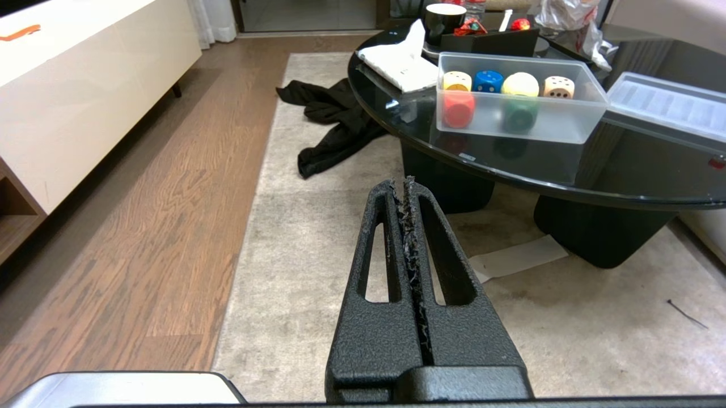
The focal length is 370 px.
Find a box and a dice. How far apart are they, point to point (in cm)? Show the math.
Box: at (565, 118), depth ~ 56.5 cm
Dice: at (558, 84), depth ~ 64.6 cm
Gap in the image plane ~ 8.3 cm
Depth gap = 64.6 - 56.5 = 8.1 cm
Straight-line distance = sqrt(gap in the image plane**2 + depth gap**2) = sqrt(8.3**2 + 8.1**2) = 11.6 cm
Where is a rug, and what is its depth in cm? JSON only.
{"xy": [606, 341], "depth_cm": 77.8}
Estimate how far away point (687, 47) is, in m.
0.94
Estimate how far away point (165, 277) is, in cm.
90.6
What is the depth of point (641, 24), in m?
1.48
